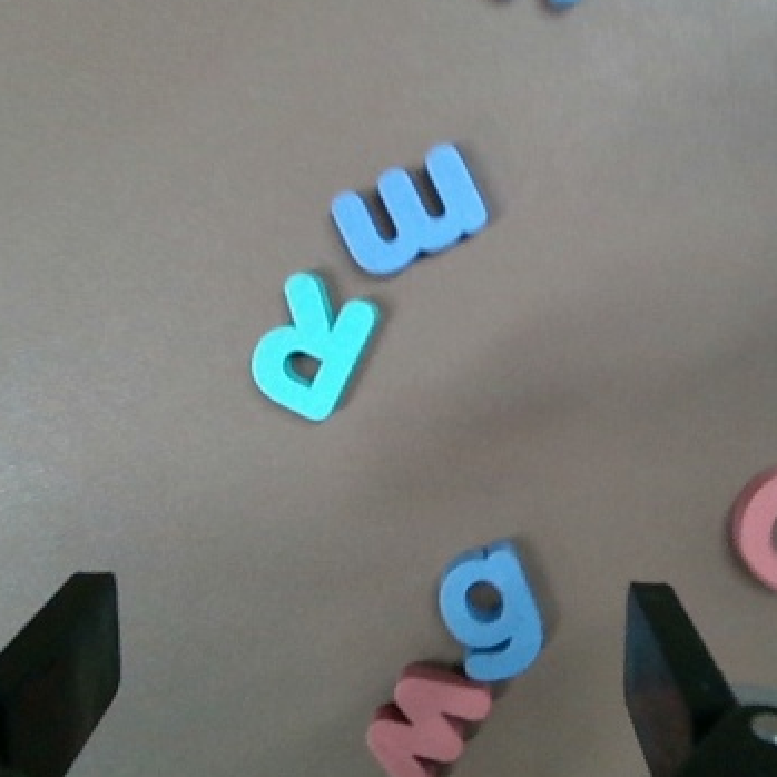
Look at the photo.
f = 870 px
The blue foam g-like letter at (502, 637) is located 2.9 in from the end effector's fingertips.
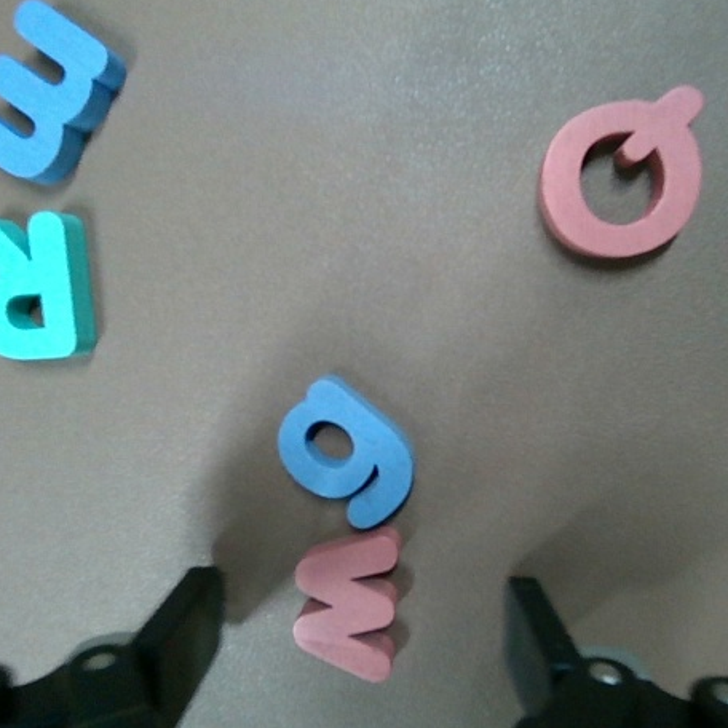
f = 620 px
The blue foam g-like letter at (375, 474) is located 1.8 in from the end effector's fingertips.
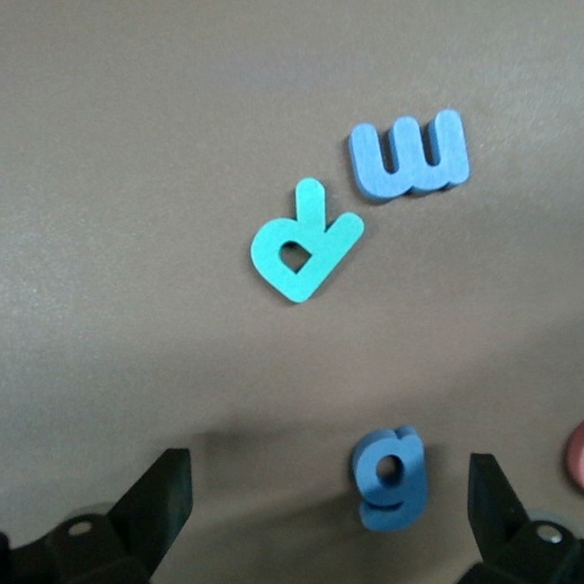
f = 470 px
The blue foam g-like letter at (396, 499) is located 0.9 in from the end effector's fingertips.
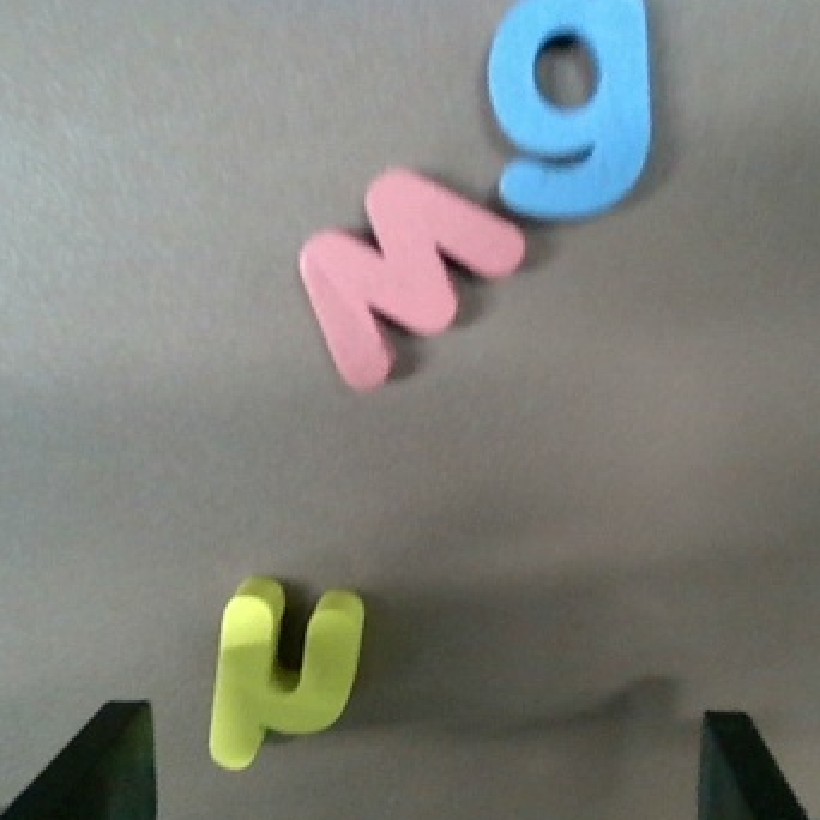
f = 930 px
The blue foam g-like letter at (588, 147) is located 4.2 in from the end effector's fingertips.
